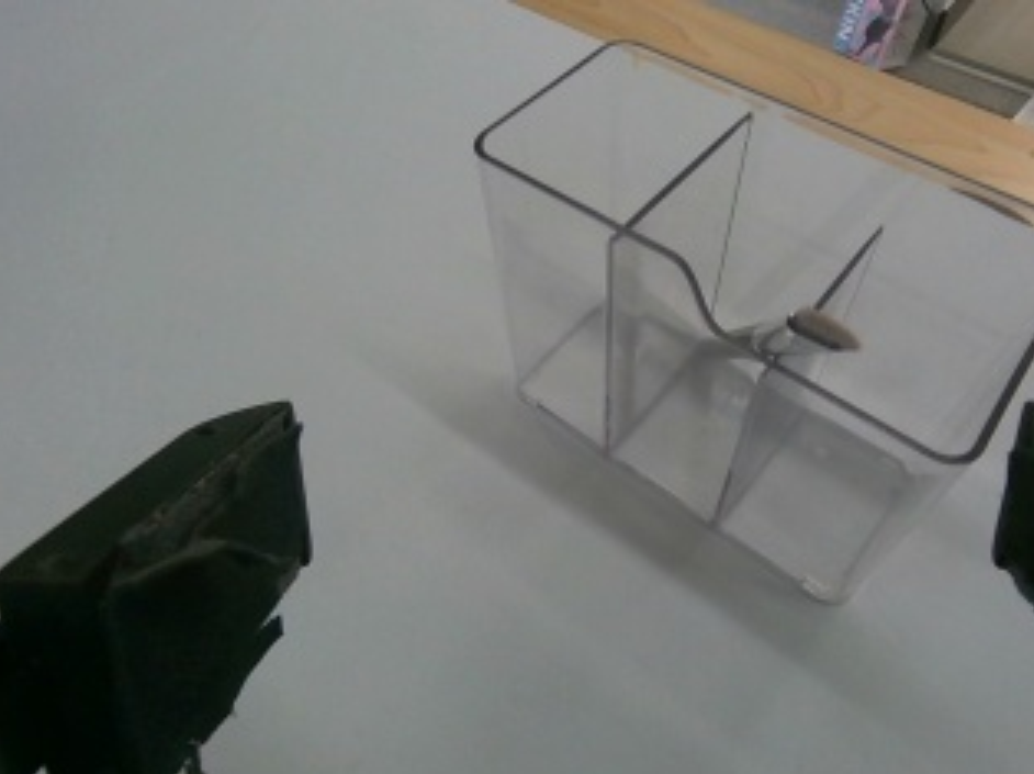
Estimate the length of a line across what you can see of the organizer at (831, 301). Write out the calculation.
Physical size ≈ 11.3 cm
Edge pixels: (623, 464), (835, 127)
Apparent size = sqrt((835 - 623)^2 + (464 - 127)^2) = 398 px
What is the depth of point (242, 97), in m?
0.35
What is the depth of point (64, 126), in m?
0.34
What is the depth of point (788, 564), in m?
0.21
